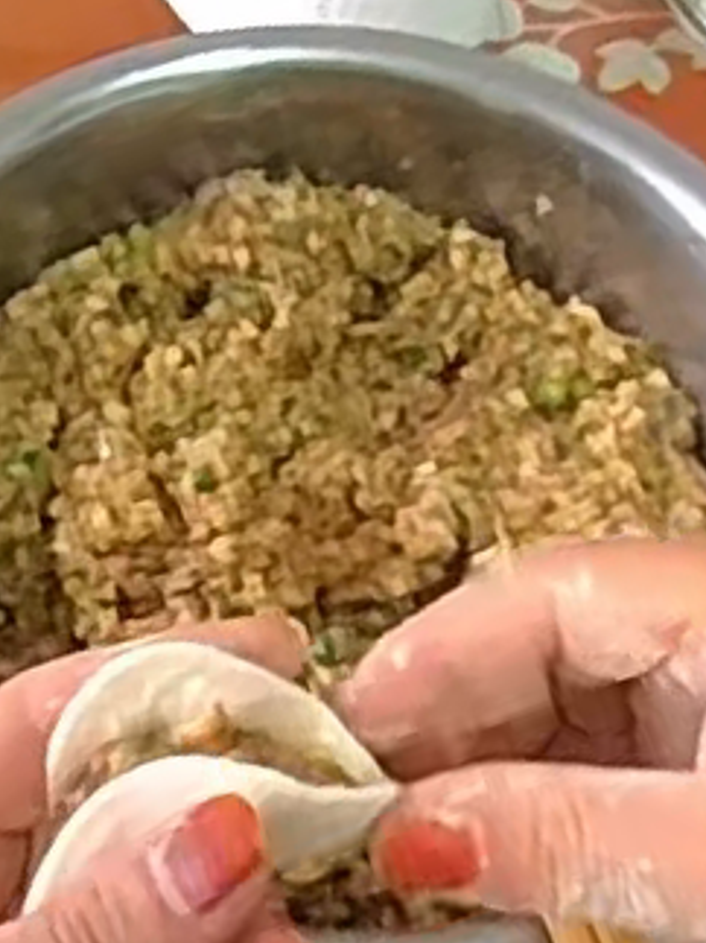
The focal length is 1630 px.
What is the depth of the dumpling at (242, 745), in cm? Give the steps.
Endpoints: (46, 785), (397, 785)
Physical size ~ 5.5 cm
Size in the image = 397 - 46 = 351 px
Distance from the camera = focal length * physical size / size in the image = 1630 * 5.5 / 351 = 25.5 cm
